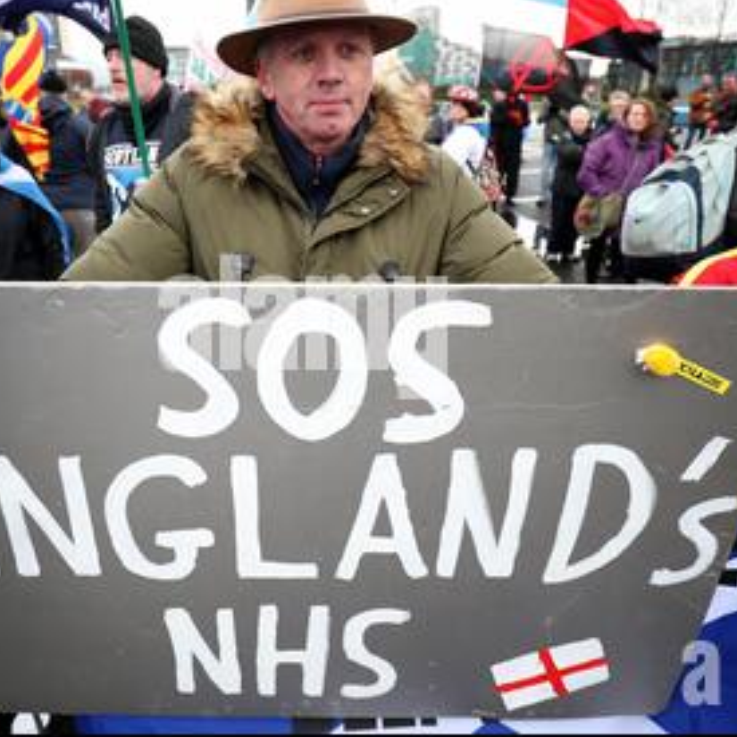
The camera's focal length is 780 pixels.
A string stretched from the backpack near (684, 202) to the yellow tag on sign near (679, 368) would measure 1196mm.
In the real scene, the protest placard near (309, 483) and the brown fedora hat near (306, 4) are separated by 676mm, point to point.
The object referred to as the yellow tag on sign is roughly 99mm long.
